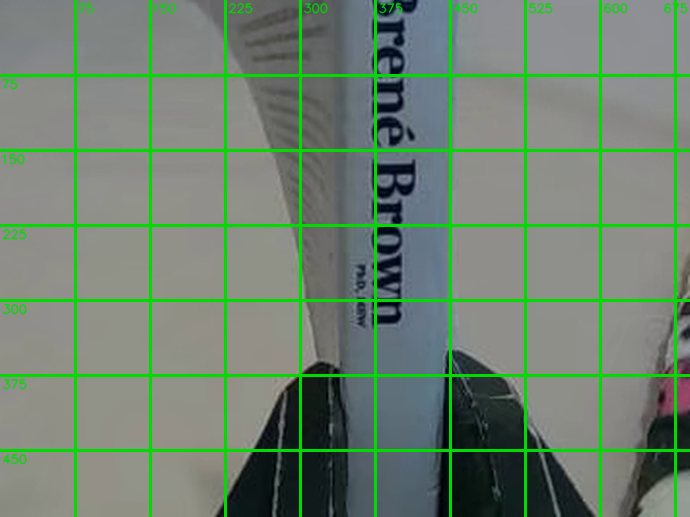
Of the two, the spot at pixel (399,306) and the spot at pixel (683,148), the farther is the spot at pixel (683,148).
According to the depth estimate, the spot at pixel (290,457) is 0.083 meters from the camera.
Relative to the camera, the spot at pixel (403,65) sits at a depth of 0.080 meters.
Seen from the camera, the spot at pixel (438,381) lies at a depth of 0.089 meters.
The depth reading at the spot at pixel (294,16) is 0.096 meters.
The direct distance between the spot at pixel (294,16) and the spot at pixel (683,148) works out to 0.814 meters.
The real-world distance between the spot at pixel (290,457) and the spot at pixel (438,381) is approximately 0.019 meters.
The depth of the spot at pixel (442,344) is 0.088 meters.
